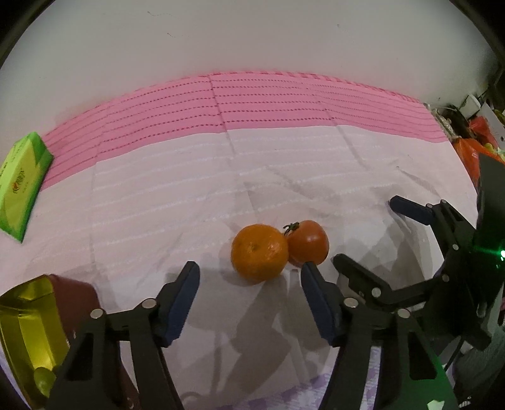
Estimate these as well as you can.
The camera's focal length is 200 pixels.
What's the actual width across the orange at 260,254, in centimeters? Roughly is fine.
4 cm
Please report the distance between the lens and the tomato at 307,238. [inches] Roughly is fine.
5 in
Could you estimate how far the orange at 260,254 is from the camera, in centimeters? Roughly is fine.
12 cm
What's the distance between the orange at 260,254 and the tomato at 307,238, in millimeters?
36 mm
